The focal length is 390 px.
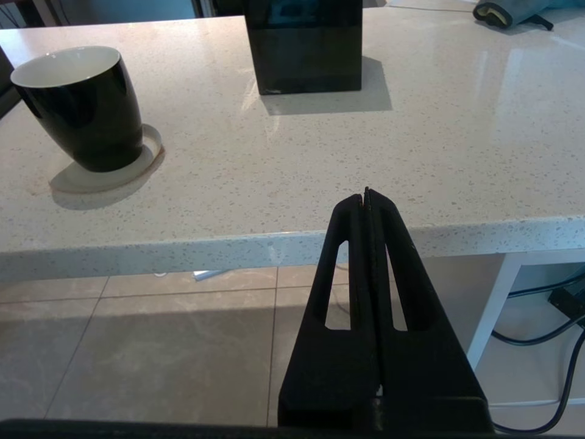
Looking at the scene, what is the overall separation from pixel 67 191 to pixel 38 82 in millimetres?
94

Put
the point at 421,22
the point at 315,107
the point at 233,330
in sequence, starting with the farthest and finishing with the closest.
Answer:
1. the point at 233,330
2. the point at 421,22
3. the point at 315,107

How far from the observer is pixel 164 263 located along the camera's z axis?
30.7cm

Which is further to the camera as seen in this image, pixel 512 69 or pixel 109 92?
pixel 512 69

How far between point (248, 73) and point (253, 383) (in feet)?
2.82

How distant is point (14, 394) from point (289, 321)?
78.1 cm

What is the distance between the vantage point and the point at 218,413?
1043 millimetres

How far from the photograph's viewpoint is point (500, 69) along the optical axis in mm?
448

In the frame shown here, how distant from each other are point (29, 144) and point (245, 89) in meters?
0.23

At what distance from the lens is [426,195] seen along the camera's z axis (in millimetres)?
305

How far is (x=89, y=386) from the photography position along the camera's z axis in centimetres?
114.7

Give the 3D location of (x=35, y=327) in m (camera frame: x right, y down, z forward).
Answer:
(-0.798, 0.336, 1.309)

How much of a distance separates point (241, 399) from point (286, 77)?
2.936ft

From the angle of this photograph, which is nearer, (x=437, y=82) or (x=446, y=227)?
(x=446, y=227)

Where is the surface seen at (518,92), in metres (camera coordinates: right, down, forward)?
(0.248, -0.140, 0.407)

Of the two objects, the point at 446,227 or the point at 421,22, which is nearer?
the point at 446,227

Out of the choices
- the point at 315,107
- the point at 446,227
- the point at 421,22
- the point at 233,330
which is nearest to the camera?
the point at 446,227

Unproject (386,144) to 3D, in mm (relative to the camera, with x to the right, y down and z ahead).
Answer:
(88, -70, 361)

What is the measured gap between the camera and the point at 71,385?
1158 mm

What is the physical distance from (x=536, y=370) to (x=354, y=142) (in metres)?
0.48

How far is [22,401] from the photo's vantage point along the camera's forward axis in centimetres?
114.8

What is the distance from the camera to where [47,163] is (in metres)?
0.41

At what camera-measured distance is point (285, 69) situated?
0.44 meters
